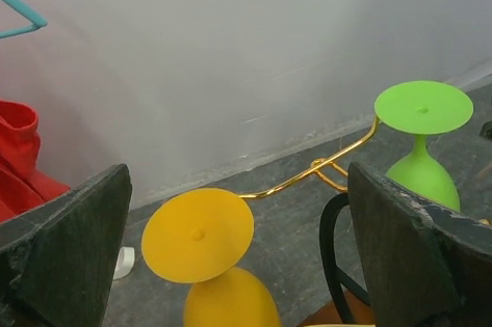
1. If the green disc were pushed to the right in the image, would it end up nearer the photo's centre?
no
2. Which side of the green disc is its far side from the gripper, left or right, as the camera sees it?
right
